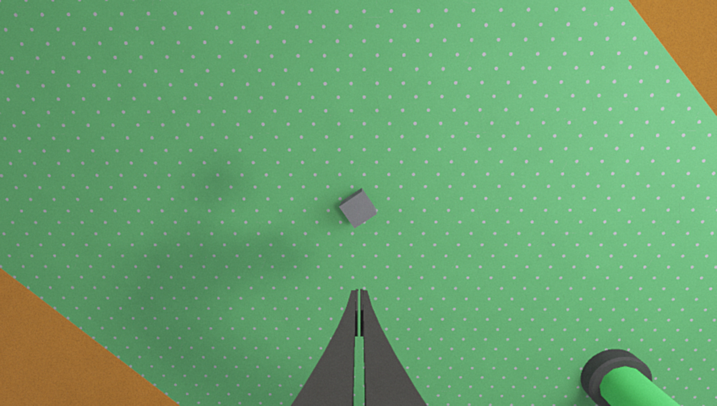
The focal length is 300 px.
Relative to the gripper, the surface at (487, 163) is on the right.
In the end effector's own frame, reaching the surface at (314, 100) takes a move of 5.7 centimeters to the left, 13.0 centimeters up and 25.9 centimeters forward.
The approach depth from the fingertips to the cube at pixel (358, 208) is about 22.6 centimeters.
